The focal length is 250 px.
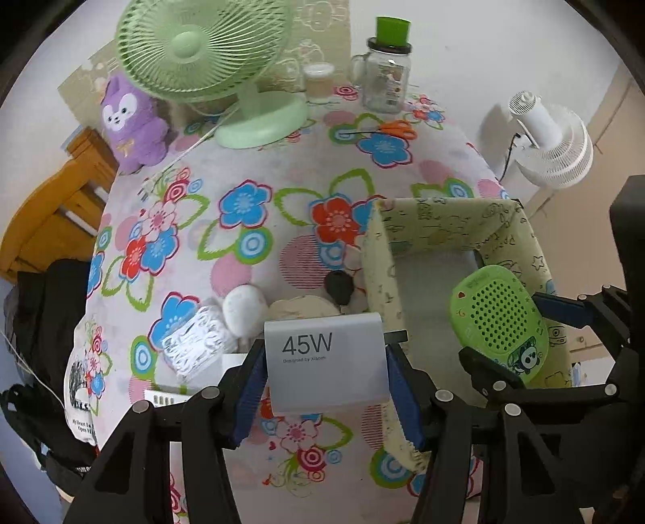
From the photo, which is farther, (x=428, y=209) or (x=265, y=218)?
(x=265, y=218)

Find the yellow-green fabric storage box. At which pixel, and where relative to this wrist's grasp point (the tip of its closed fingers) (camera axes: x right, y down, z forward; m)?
(443, 225), offset (0.105, -0.084, 0.067)

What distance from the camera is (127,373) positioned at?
23.2 centimetres

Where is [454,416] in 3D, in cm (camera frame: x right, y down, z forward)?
(4.1, 4.2, 6.1)

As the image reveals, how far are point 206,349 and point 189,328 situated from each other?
30 millimetres

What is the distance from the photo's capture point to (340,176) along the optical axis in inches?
12.20

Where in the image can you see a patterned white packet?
(194, 346)

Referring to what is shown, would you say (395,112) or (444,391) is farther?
(395,112)

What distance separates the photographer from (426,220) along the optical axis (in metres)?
0.192

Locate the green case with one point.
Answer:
[501,322]

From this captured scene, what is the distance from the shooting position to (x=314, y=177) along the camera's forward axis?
0.311 meters

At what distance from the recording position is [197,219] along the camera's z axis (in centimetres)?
30.1

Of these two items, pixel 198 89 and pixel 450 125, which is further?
pixel 450 125

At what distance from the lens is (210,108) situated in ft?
1.256

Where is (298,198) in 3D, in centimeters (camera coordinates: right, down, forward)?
(-3.4, -10.6, 30.1)

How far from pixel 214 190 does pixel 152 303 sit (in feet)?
0.596

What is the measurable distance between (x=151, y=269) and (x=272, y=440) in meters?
0.266

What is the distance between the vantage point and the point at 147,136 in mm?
302

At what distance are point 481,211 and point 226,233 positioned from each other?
0.930ft

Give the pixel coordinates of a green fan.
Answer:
(210,52)

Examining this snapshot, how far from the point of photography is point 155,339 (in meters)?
0.247
